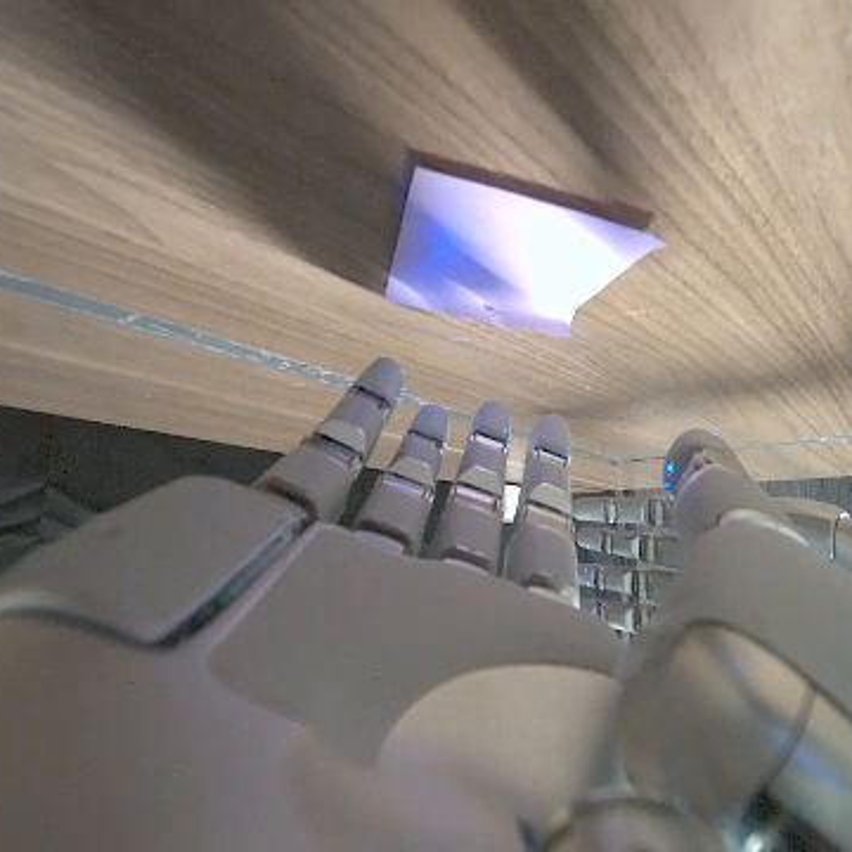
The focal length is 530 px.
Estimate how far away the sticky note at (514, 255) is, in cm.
18.3
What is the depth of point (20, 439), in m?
0.396
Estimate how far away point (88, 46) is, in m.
0.110
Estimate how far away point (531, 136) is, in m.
0.128
